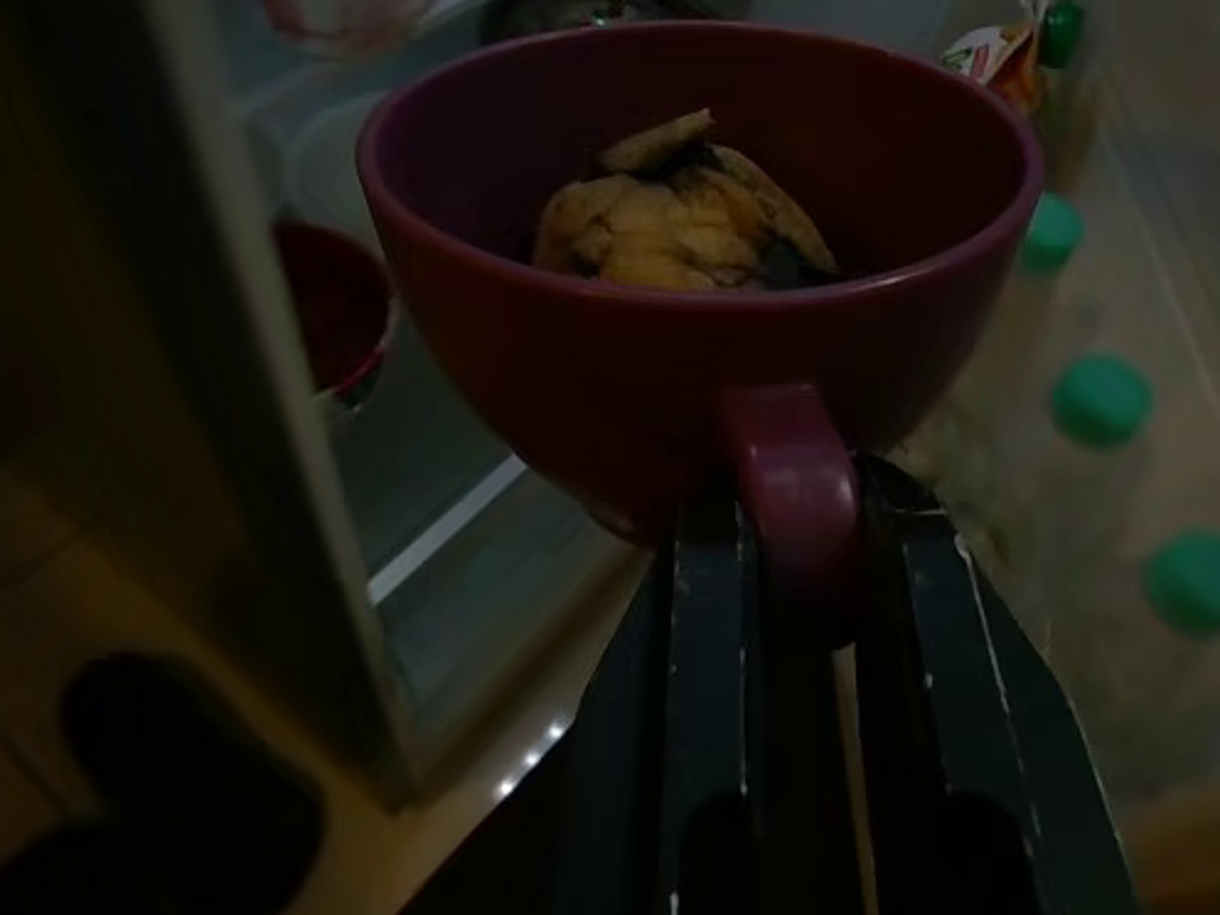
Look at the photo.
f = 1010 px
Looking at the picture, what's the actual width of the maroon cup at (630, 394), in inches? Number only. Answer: 3.2
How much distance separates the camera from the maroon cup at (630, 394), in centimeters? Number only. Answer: 10.8
